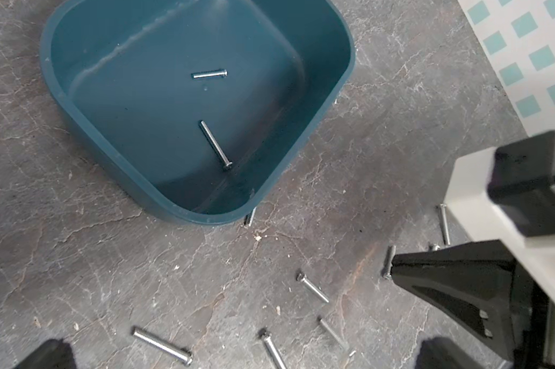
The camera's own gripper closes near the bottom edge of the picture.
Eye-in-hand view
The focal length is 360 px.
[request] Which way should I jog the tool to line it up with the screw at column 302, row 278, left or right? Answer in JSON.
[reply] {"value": "right"}
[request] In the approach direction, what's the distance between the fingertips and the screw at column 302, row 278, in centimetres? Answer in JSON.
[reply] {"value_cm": 16.0}
